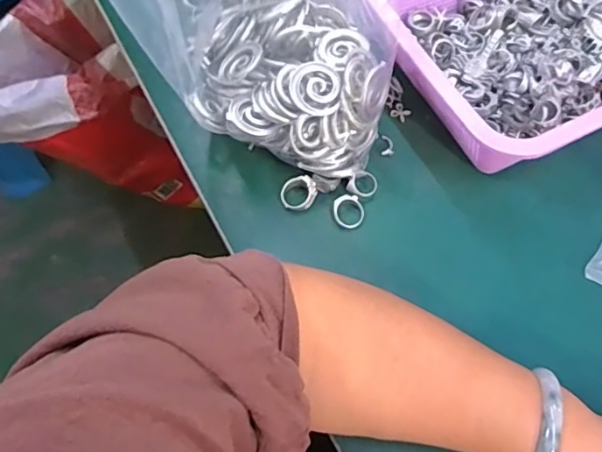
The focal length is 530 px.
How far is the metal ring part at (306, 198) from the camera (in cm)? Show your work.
Edges: (279, 192), (318, 193)
Physical size ≈ 3.0 cm
Apparent size = √((318 − 279)² + (193 − 192)²) = 39 px
Distance from the camera = focal length × physical size / apparent size = 530 × 3.0 / 39 = 40.8 cm
